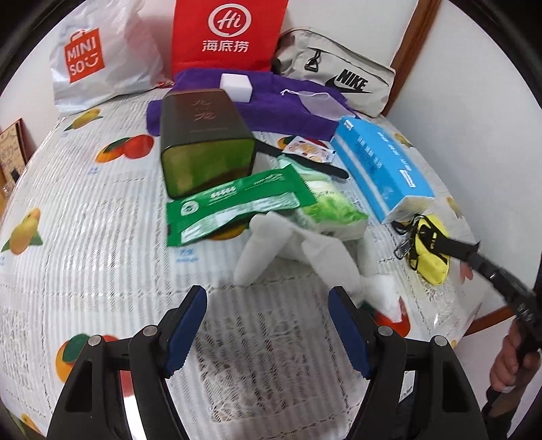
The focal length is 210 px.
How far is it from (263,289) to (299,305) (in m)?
0.03

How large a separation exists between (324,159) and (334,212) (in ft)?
0.40

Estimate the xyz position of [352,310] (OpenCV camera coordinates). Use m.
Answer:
(0.040, 0.035, 0.088)

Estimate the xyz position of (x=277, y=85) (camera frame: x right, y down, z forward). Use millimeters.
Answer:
(21, -312, 352)

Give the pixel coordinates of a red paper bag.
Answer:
[227,30]

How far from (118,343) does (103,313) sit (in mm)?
77

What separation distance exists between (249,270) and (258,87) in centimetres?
37.9

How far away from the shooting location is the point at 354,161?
0.25m

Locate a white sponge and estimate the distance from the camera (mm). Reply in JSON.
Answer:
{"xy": [235, 86], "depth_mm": 275}

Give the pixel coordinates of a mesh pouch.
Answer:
(322, 105)

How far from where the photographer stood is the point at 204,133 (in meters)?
0.14

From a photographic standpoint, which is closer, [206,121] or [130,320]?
[130,320]

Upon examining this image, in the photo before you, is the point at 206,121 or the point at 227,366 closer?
the point at 227,366

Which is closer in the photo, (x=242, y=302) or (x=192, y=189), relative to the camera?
(x=242, y=302)

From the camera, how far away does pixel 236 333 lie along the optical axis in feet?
0.43

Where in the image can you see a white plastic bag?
(101,57)

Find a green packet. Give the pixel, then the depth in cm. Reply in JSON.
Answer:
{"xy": [234, 206], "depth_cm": 16.3}

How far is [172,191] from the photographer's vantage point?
16.9 cm

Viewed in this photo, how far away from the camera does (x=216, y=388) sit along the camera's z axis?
109 millimetres

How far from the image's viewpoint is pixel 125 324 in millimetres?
113

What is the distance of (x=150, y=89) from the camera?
0.969 ft

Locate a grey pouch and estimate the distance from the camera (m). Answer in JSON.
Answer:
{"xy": [338, 78], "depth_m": 0.370}

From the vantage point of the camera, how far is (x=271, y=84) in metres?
0.35
